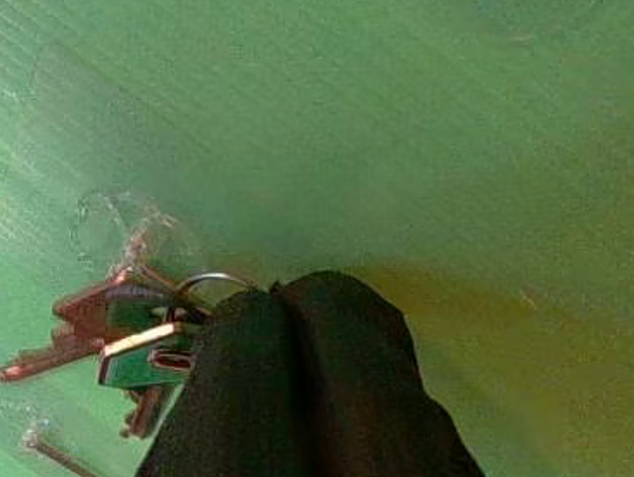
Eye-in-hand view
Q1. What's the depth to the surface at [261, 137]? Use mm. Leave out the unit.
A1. 92

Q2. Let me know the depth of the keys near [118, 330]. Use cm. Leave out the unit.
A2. 11.9

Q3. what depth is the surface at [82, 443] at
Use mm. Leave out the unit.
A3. 169

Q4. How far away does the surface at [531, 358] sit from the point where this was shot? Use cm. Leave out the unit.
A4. 10.0

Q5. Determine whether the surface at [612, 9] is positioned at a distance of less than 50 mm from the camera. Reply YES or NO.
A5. NO

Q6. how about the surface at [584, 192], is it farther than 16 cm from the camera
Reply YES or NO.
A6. NO

